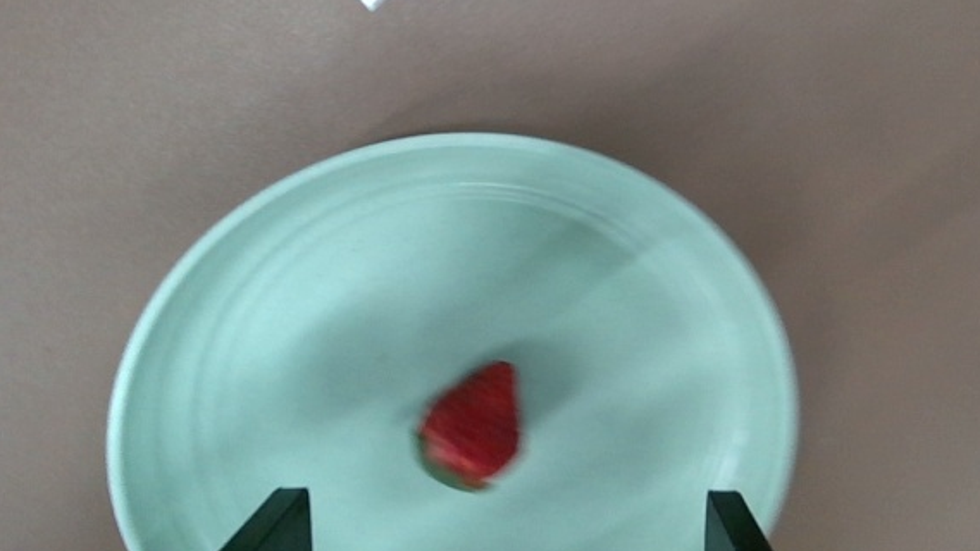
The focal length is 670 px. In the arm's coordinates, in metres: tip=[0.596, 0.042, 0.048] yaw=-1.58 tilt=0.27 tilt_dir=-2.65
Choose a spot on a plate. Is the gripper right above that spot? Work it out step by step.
Plate: at (307, 331)
Spot straight below the gripper: (502, 429)
Error right in the image ≈ -0.055 m
Error up in the image ≈ 0.028 m
Image right, in the arm's axes = (cos(yaw), sin(yaw)) = (cos(-1.58), sin(-1.58)) = (-0.009, -1.000)
Image up, in the arm's axes = (-sin(yaw), cos(yaw)) = (1.000, -0.009)
Move = error right × image right + error up × image up = -0.055 × (-0.009, -1.000) + 0.028 × (1.000, -0.009) = (0.028, 0.055) m
New position = tip + move = (0.596, 0.042) + (0.028, 0.055) = (0.624, 0.097) m
Distance to move = √(0.028² + 0.055²) = 0.062 m
Lined up (within 0.02 m)? 0.062 ≥ 0.02, so no
